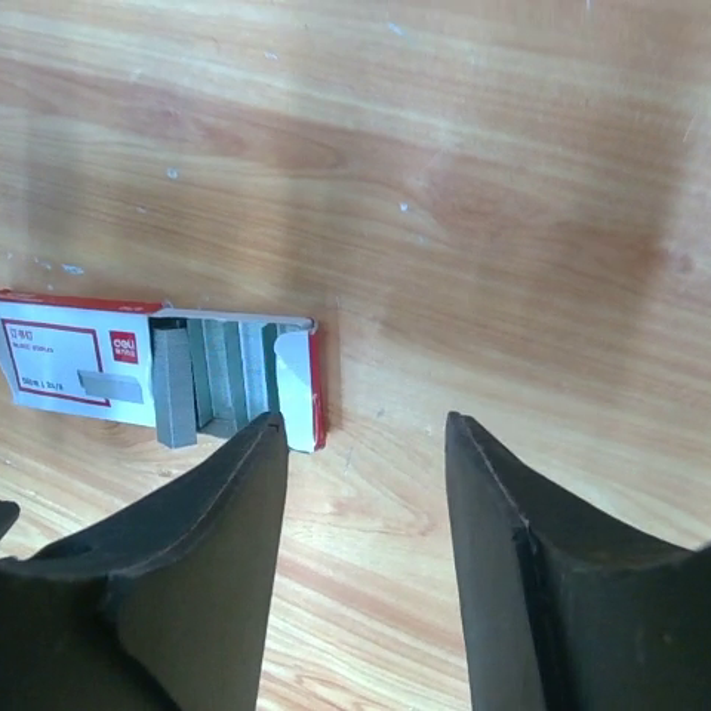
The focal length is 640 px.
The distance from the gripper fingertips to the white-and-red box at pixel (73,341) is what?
Approximately 4.1 inches.
